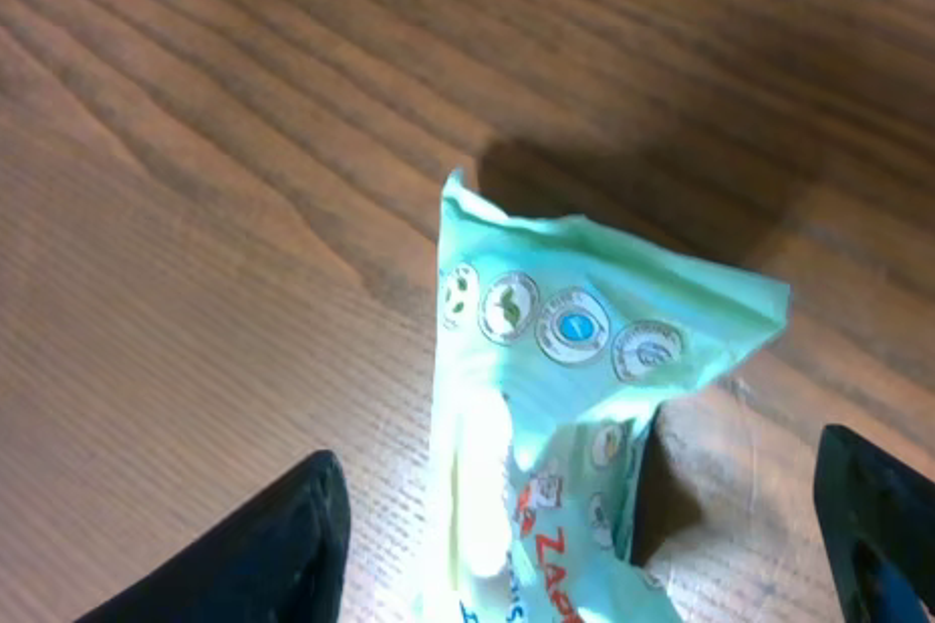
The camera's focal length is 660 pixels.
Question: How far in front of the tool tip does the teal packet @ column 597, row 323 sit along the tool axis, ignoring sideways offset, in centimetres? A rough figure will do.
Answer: 3 centimetres.

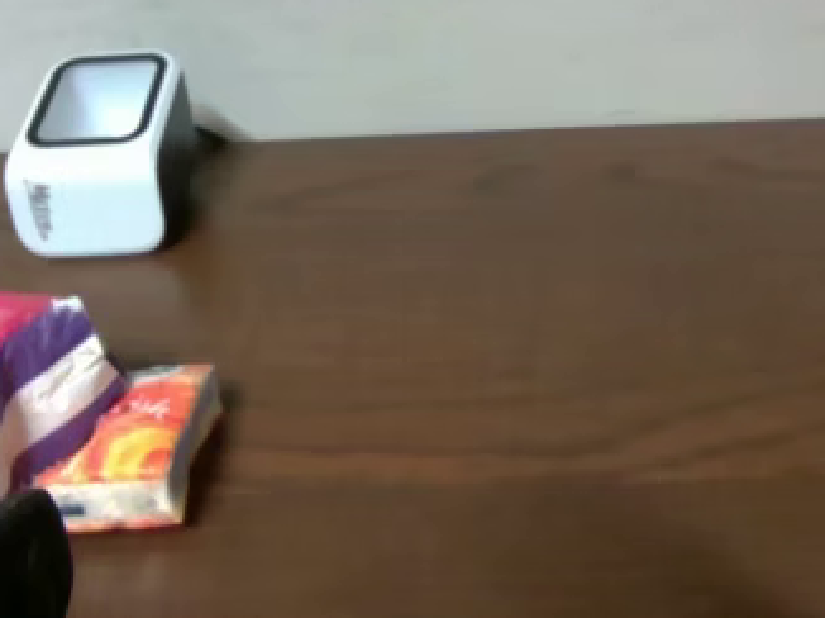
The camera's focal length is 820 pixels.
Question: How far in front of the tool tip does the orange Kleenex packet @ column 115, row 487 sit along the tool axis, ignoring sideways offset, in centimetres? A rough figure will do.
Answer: 16 centimetres.

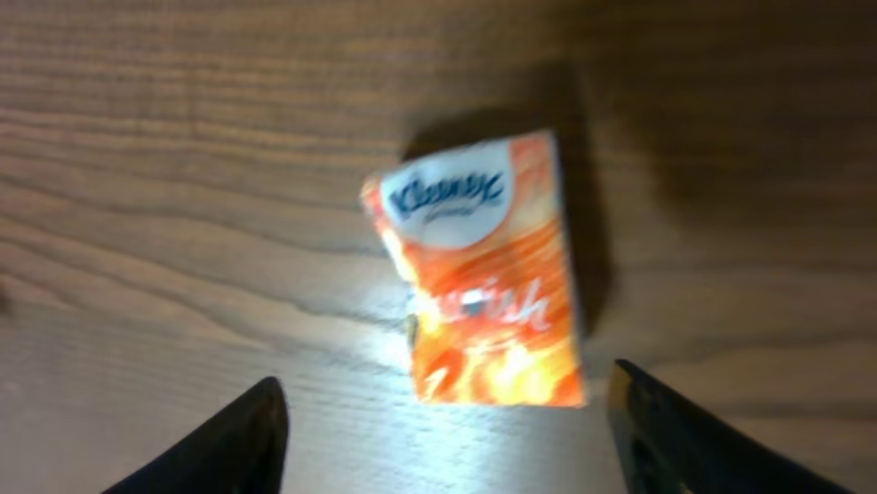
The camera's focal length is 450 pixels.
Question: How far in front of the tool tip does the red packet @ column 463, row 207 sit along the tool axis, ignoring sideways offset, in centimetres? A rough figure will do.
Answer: 4 centimetres.

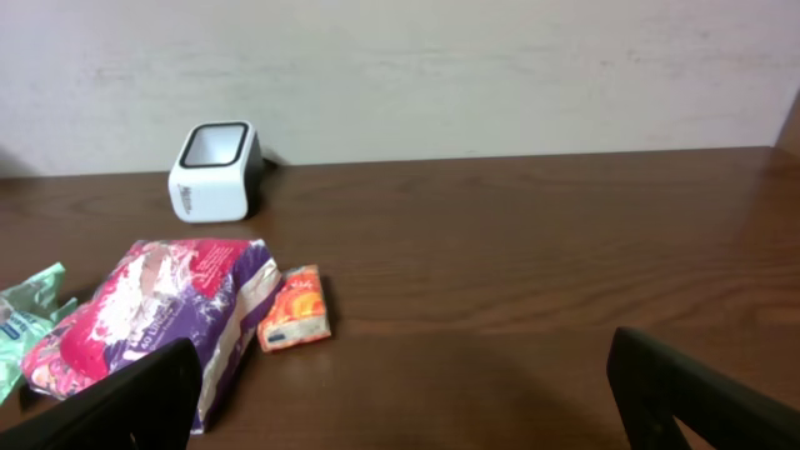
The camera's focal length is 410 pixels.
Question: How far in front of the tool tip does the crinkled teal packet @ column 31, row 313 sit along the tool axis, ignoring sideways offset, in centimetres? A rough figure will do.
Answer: 16 centimetres.

